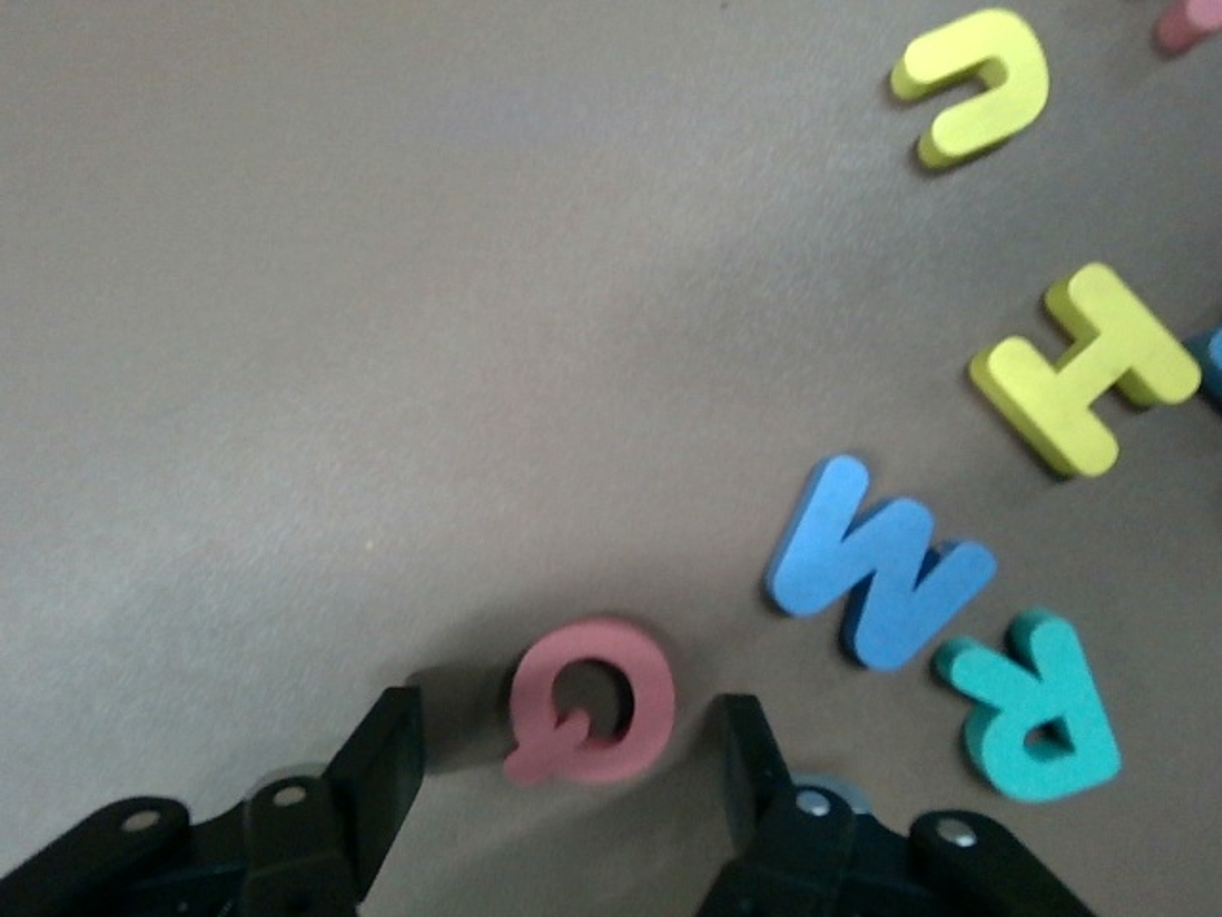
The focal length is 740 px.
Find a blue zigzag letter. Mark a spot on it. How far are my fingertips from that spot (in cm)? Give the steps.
Where the fingertips would meet: at (570, 746), depth ~ 16.4 cm
Blue zigzag letter: at (905, 587), depth ~ 14.3 cm
Forward = object depth - fingertip depth = 14.3 - 16.4 = -2.1 cm
Right of the fingertips ~ 6.6 cm
Down from the fingertips ~ -3.9 cm
Distance = sqrt(forward**2 + right**2 + down**2) = sqrt((-2.1)**2 + 6.6**2 + (-3.9)**2) = 7.9 cm
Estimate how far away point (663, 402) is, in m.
0.149
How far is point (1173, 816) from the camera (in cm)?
14.9
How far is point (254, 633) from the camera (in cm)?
15.3
